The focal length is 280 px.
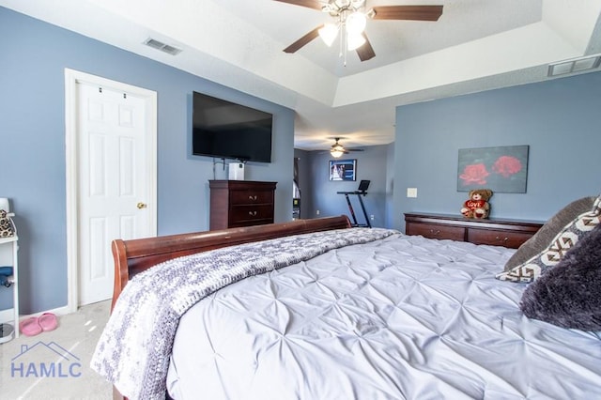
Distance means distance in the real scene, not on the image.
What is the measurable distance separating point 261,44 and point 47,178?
7.67 ft

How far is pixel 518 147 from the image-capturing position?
10.8 feet

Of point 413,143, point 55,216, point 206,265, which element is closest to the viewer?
point 206,265

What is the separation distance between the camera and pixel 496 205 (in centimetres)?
346

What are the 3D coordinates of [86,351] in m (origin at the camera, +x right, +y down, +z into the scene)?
(-1.43, 1.01, 1.88)

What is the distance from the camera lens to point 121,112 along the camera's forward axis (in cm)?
278

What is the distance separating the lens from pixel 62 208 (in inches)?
95.2

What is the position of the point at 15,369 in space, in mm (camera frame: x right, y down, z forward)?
(-1701, 1011, 1683)

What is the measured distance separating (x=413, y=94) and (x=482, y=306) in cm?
330

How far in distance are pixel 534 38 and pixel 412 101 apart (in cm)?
142

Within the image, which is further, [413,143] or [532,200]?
[413,143]

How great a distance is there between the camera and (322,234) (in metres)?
2.06

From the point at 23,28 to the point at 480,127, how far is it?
4.64 meters

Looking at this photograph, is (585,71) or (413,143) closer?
(585,71)

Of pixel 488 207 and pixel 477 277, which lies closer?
pixel 477 277

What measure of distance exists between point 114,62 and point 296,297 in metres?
2.92

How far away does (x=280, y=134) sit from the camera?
14.3 feet

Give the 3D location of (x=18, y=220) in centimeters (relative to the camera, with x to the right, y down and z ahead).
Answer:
(-223, 16, 223)

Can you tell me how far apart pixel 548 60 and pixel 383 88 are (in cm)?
165

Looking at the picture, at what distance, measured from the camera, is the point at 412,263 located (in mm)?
1460

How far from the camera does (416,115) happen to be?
13.1 ft

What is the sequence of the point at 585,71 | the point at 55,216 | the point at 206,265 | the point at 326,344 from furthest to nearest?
the point at 585,71 > the point at 55,216 > the point at 206,265 > the point at 326,344

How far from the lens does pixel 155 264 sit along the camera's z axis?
4.52 feet
